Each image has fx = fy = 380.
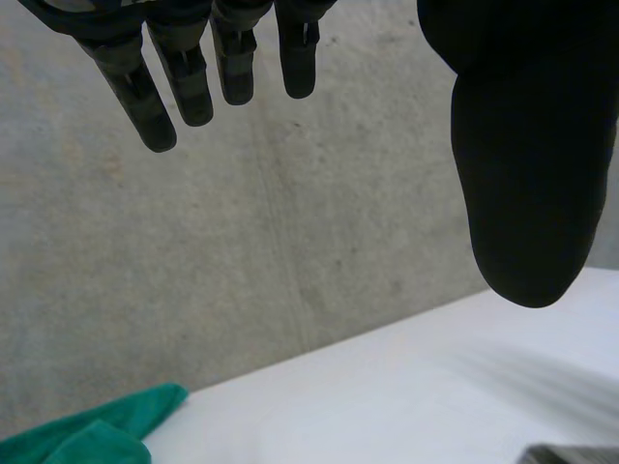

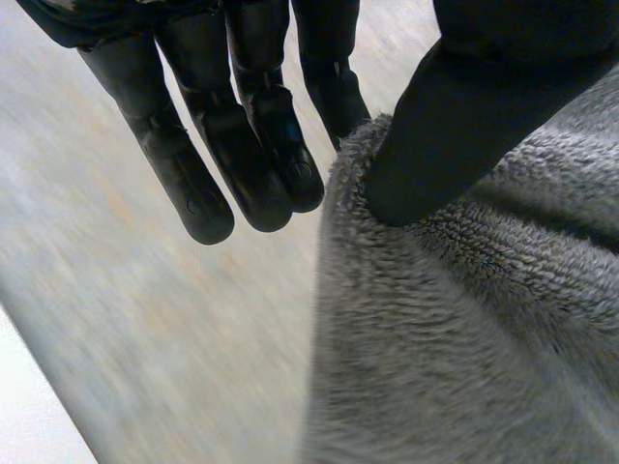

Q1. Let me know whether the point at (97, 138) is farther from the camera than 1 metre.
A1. no

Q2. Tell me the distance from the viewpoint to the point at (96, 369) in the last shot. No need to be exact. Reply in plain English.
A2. Judging by eye, the point at (96, 369) in the last shot is 0.58 metres from the camera.

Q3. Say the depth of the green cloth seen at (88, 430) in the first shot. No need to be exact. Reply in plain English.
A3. The green cloth seen at (88, 430) in the first shot sits 0.50 metres from the camera.

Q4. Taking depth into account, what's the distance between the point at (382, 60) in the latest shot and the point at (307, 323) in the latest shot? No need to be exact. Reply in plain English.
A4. The distance of the point at (382, 60) in the latest shot from the point at (307, 323) in the latest shot is about 0.47 metres.

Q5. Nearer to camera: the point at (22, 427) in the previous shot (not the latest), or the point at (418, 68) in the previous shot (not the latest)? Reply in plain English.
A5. The point at (22, 427) in the previous shot (not the latest) and the point at (418, 68) in the previous shot (not the latest) differ in depth, and the closer of them is the point at (22, 427) in the previous shot (not the latest).

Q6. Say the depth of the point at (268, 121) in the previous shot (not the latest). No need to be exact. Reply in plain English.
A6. From where the picture was taken, the point at (268, 121) in the previous shot (not the latest) is about 0.69 metres away.

